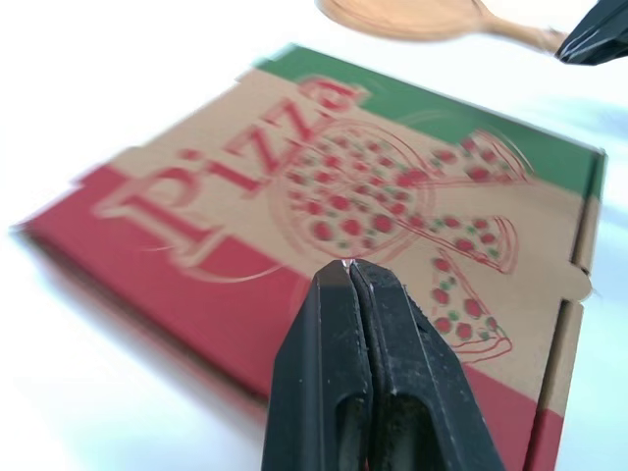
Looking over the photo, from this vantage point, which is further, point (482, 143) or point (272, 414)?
point (482, 143)

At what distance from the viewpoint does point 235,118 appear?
0.21 m

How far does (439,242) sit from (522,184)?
0.207 ft

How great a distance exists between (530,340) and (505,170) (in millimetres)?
99

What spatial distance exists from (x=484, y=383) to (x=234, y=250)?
10.1 cm

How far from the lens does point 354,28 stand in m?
0.38

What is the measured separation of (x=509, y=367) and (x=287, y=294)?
0.257ft

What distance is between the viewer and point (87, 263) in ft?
0.49

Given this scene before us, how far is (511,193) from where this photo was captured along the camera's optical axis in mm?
192

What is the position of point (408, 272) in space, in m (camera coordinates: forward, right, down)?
(0.159, 0.038, 0.014)

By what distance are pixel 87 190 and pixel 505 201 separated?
0.19m

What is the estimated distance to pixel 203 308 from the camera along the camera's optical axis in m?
0.14

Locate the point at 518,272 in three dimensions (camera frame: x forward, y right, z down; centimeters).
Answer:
(15.9, 8.2, 1.4)

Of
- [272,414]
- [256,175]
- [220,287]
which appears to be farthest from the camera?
[256,175]

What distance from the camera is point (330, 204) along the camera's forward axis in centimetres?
18.2

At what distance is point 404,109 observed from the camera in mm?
232

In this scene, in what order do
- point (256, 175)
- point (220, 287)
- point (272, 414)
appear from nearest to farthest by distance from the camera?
point (272, 414) → point (220, 287) → point (256, 175)

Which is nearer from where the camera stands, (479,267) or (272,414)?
(272,414)

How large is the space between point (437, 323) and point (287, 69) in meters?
0.18

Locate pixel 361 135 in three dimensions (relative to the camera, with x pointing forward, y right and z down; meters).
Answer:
(0.215, 0.025, -0.055)

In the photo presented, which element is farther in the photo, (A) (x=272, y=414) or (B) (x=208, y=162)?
(B) (x=208, y=162)

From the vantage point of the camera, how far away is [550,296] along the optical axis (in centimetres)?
15.1

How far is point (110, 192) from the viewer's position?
0.17m
